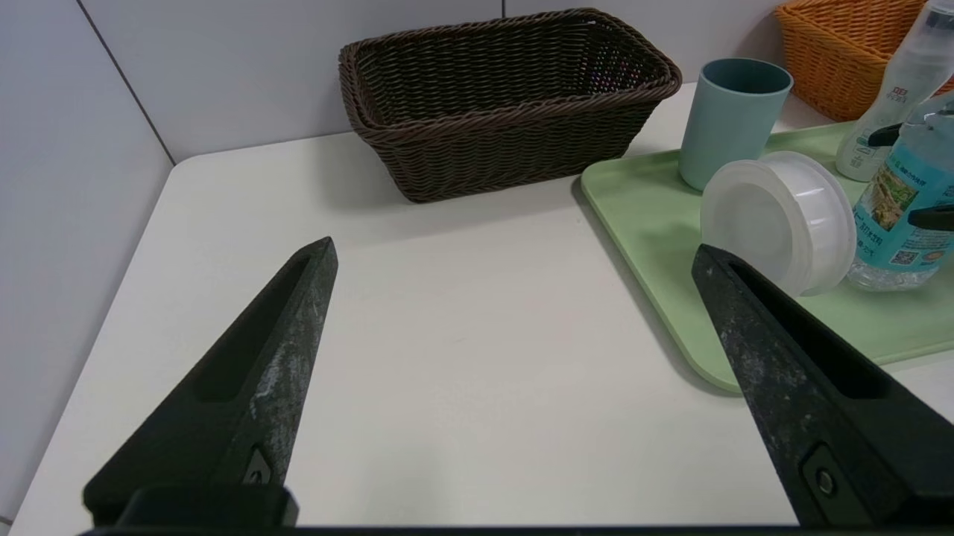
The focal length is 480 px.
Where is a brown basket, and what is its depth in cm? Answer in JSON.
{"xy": [538, 105], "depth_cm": 39.6}
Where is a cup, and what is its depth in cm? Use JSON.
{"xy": [743, 79], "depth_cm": 42.3}
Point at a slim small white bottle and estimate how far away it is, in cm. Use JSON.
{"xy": [919, 71], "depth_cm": 38.3}
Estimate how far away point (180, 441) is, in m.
0.066
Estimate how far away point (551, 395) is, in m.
0.317
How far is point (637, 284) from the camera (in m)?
0.383
